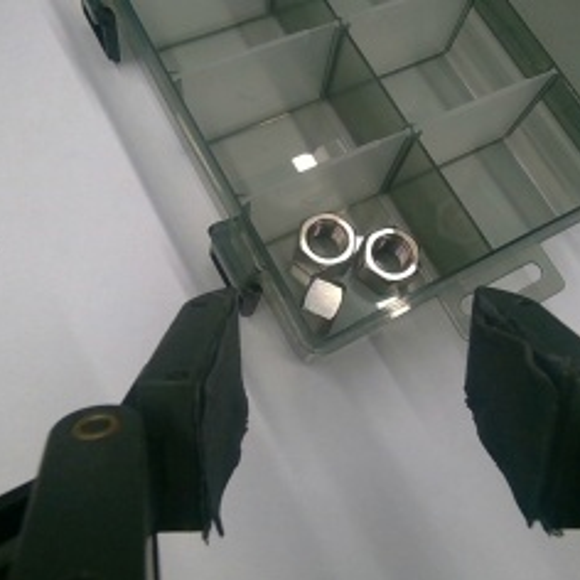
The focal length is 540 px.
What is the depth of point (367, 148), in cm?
17.1
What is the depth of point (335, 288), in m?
0.176
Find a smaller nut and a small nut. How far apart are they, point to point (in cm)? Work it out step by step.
Smaller nut: pixel (323, 301), depth: about 17.4 cm
Small nut: pixel (387, 266), depth: about 20.0 cm
Offset in the image plane: about 2.8 cm
Depth offset = 20.0 - 17.4 = 2.6 cm
Straight-line distance = sqrt(offset in the image plane^2 + depth offset^2) = sqrt(2.8^2 + 2.6^2) = 3.8 cm
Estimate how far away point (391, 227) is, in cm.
19.4
